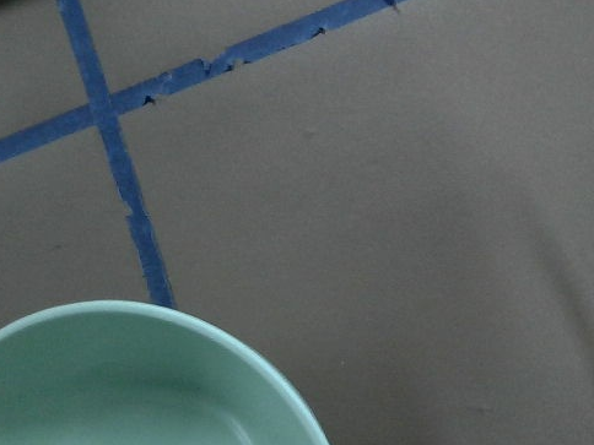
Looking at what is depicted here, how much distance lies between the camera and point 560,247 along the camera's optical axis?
0.213m

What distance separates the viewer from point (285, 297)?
227 millimetres

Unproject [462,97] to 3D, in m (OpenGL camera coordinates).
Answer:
(0.064, 0.049, -0.223)

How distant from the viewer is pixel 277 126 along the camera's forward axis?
0.764ft

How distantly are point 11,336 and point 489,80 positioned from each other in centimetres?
19.2

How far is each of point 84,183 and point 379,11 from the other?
0.465ft

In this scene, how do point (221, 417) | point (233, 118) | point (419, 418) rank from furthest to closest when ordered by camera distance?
point (233, 118), point (419, 418), point (221, 417)

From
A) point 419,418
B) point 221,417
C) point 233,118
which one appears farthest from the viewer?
point 233,118

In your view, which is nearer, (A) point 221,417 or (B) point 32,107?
(A) point 221,417

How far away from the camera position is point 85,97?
24.6 cm

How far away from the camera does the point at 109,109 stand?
0.244 m

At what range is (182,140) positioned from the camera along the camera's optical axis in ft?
0.783

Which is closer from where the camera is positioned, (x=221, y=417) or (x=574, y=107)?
(x=221, y=417)

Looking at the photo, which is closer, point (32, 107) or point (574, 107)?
point (574, 107)

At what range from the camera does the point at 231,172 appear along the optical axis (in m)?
0.234

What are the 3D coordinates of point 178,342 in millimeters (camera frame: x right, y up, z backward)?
(-39, -39, -184)

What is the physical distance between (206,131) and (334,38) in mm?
64

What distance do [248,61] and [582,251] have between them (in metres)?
0.151

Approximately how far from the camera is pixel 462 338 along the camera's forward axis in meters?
0.216

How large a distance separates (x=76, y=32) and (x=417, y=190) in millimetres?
160

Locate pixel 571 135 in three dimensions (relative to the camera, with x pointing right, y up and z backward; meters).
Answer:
(0.104, 0.033, -0.216)

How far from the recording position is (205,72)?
239 mm

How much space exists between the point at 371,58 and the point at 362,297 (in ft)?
0.313
